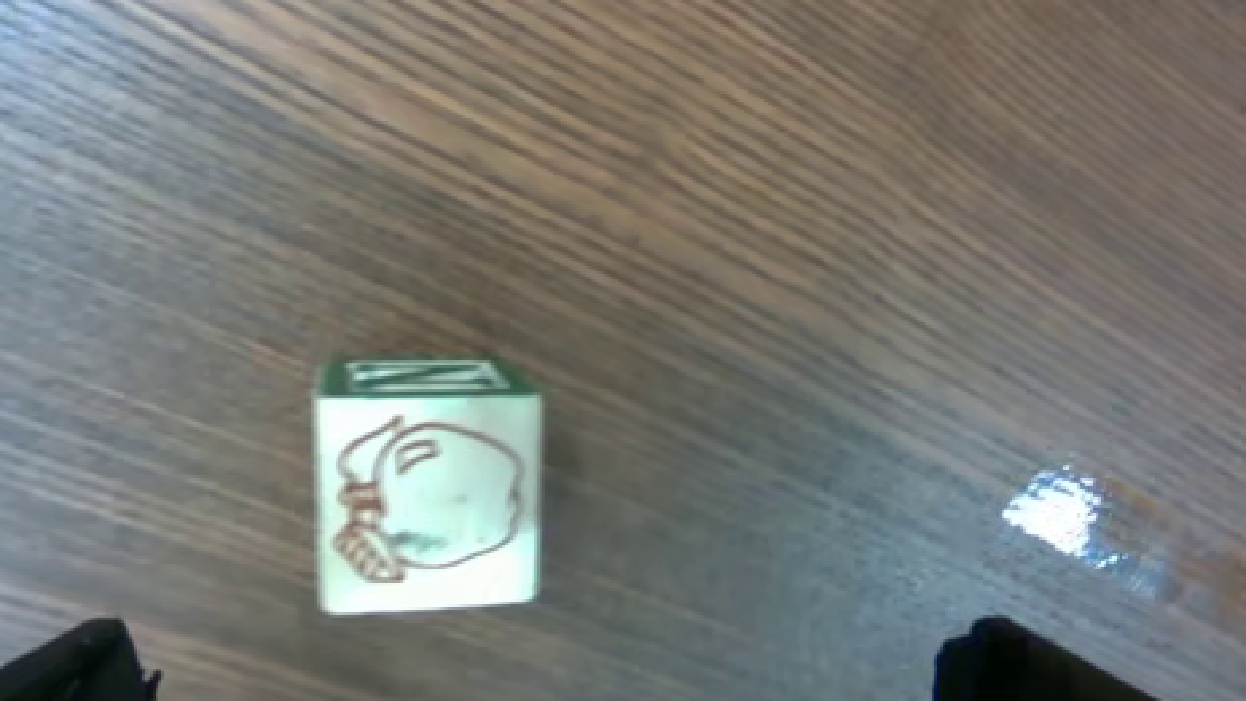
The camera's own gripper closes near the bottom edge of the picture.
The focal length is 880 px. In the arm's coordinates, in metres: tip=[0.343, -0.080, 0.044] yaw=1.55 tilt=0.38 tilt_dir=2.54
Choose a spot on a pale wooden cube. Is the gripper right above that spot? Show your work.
Pale wooden cube: pixel (425, 420)
Going straight down, the gripper lands at: (506, 575)
Offset right in the picture ~ -0.011 m
Offset up in the picture ~ 0.023 m
Picture right, in the arm's axes = (cos(yaw), sin(yaw)) = (cos(1.55), sin(1.55)) = (0.021, 1.000)
Picture up, in the arm's axes = (-sin(yaw), cos(yaw)) = (-1.000, 0.021)
Move = offset right * picture right + offset up * picture up = -0.011 * (0.021, 1.000) + 0.023 * (-1.000, 0.021) = (-0.023, -0.011) m
Target = tip + move = (0.343, -0.080) + (-0.023, -0.011) = (0.320, -0.091) m
Length of the move = sqrt((-0.023)**2 + (-0.011)**2) = 0.025 m
Lined up (within 0.02 m)? 0.025 >= 0.02, so no
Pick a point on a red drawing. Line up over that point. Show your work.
Red drawing: pixel (430, 492)
Going straight down, the gripper lands at: (506, 575)
Offset right in the picture ~ -0.010 m
Offset up in the picture ~ 0.013 m
Picture right, in the arm's axes = (cos(yaw), sin(yaw)) = (cos(1.55), sin(1.55)) = (0.021, 1.000)
Picture up, in the arm's axes = (-sin(yaw), cos(yaw)) = (-1.000, 0.021)
Move = offset right * picture right + offset up * picture up = -0.010 * (0.021, 1.000) + 0.013 * (-1.000, 0.021) = (-0.013, -0.010) m
Target = tip + move = (0.343, -0.080) + (-0.013, -0.010) = (0.330, -0.090) m
Length of the move = sqrt((-0.013)**2 + (-0.010)**2) = 0.016 m
Lined up already (within 0.02 m)? 0.016 < 0.02, so yes
